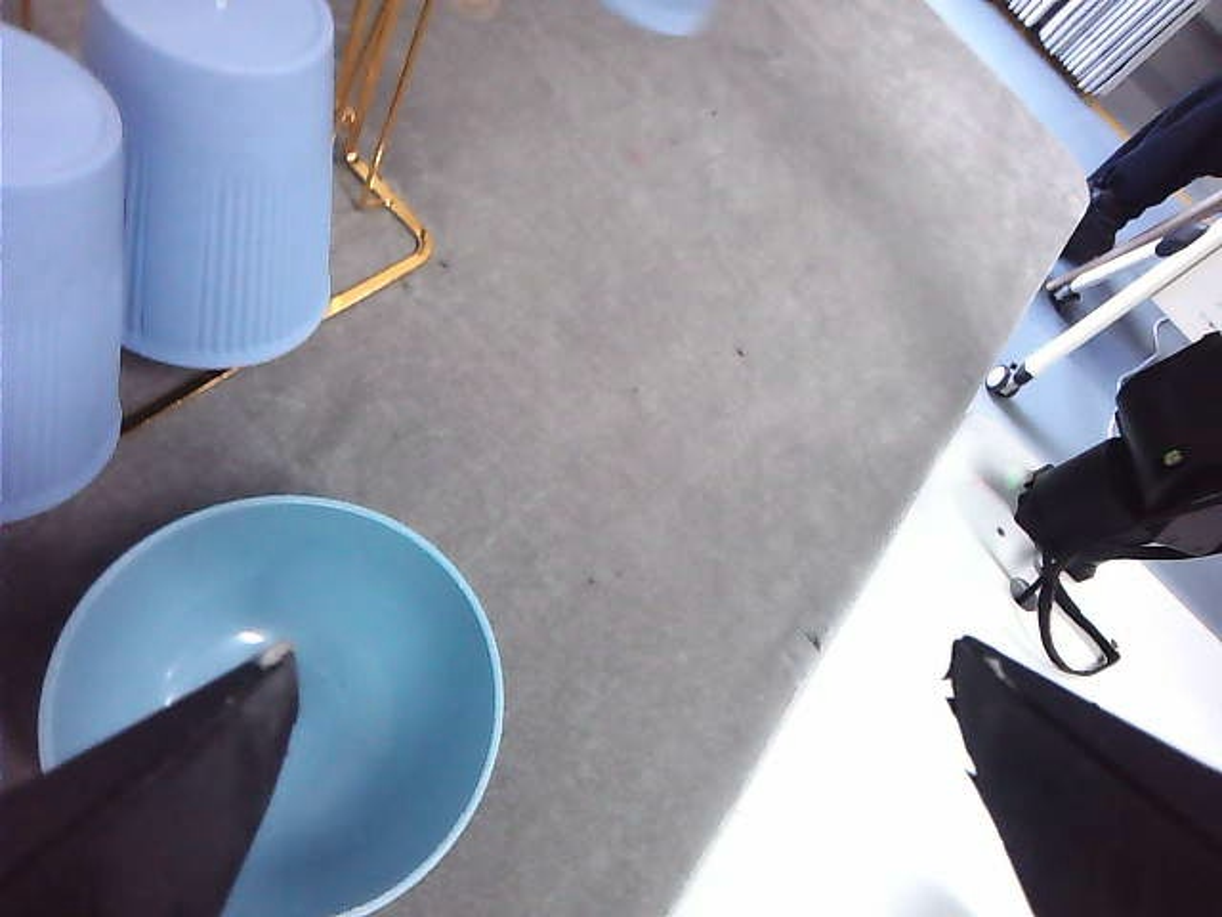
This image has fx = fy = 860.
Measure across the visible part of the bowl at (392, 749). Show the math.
Physical span ≈ 12.1 cm
Edges: (118, 560), (458, 835)
Span in pixels = √((458 − 118)² + (835 − 560)²) = 437 px
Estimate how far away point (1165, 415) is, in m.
0.422
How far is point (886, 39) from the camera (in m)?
0.739
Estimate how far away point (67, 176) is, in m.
0.185
